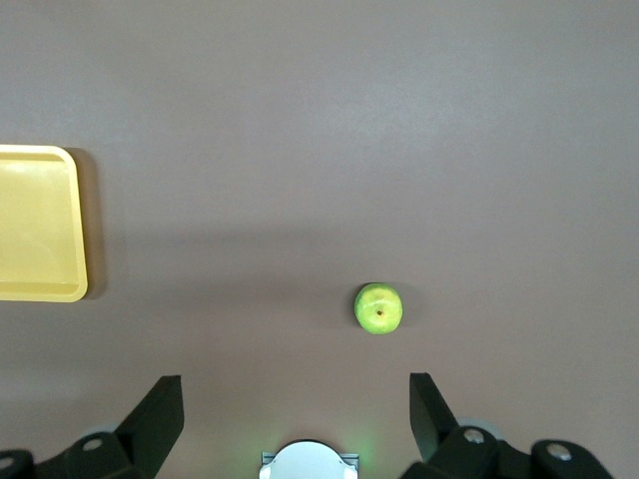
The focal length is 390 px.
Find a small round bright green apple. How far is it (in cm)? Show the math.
Location: (377, 301)
Opposite edges: (378, 283), (378, 333)
Size in the image = 333 - 283 = 50 px
Real size ≈ 7.9 cm
Distance = focal length · real size / size in the image = 390 · 7.9 / 50 = 61.6 cm
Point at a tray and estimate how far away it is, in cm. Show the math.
Location: (43, 264)
Opposite edges: (43, 146), (43, 300)
Size in the image = 300 - 146 = 154 px
Real size ≈ 26.3 cm
Distance = focal length · real size / size in the image = 390 · 26.3 / 154 = 66.6 cm
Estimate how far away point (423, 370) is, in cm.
69.2
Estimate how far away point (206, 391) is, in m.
0.719
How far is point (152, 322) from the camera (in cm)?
69.5
